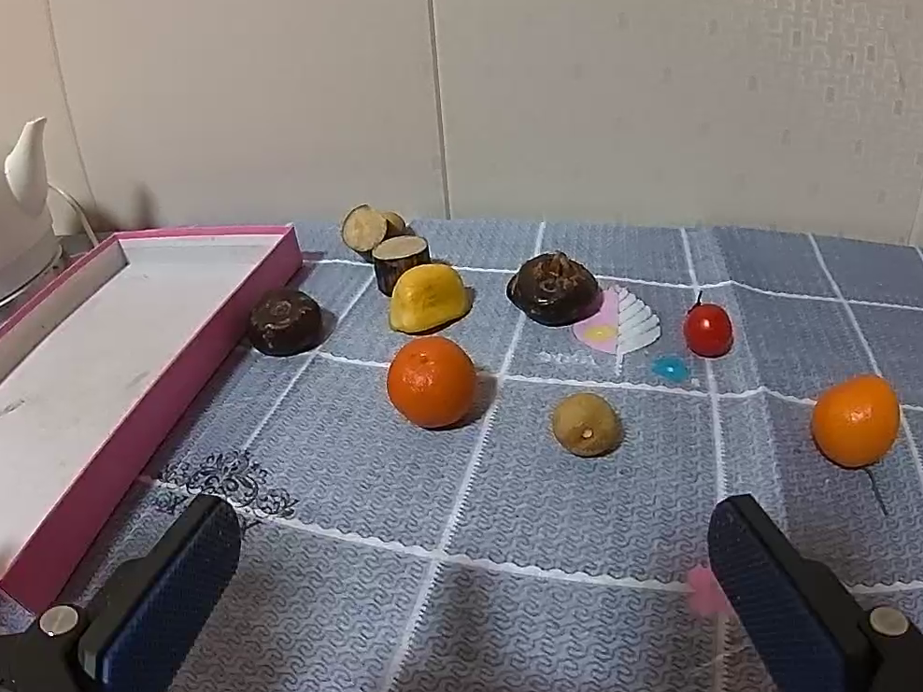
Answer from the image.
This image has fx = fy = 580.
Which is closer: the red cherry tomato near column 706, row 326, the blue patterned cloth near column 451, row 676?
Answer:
The closer one is the blue patterned cloth.
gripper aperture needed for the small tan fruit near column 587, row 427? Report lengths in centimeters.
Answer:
That'd be about 2.9 centimeters.
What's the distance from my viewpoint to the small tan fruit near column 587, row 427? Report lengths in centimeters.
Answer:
It's roughly 22.7 centimeters from the lens.
